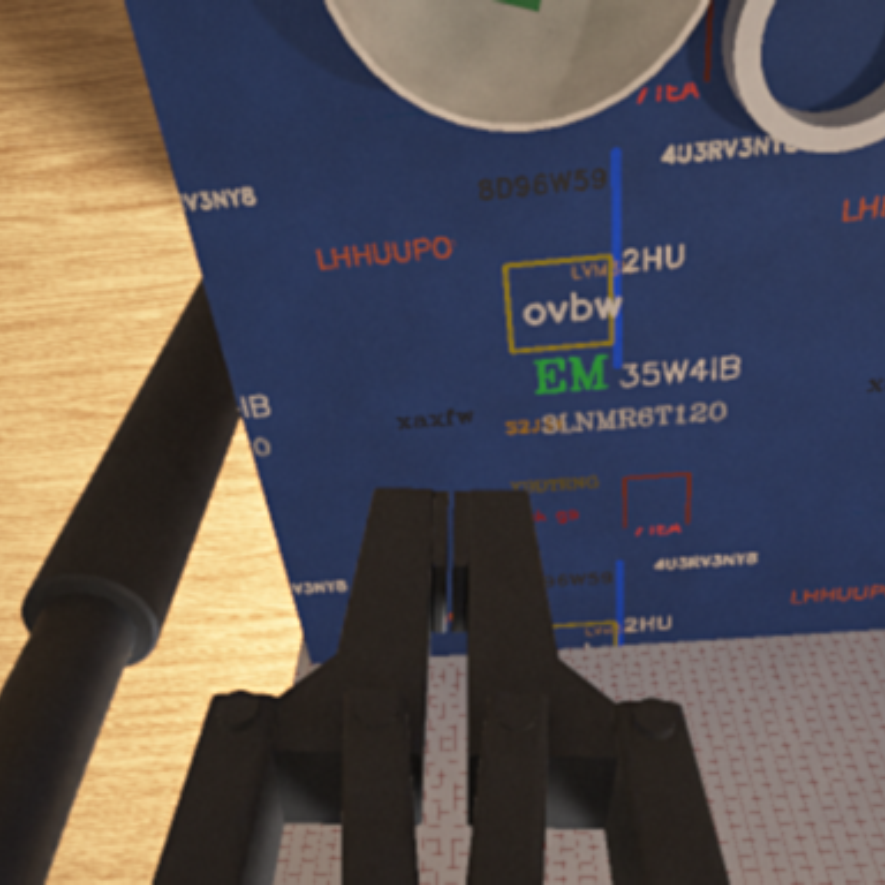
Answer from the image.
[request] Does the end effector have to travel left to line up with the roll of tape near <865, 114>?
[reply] No.
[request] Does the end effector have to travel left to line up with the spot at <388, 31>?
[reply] Yes.
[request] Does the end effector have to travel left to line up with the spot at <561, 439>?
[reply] No.
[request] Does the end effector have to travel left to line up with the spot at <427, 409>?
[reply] Yes.
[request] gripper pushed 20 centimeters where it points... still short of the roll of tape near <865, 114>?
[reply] Yes.
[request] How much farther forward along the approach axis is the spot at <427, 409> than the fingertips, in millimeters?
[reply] 342 millimeters along the approach axis.
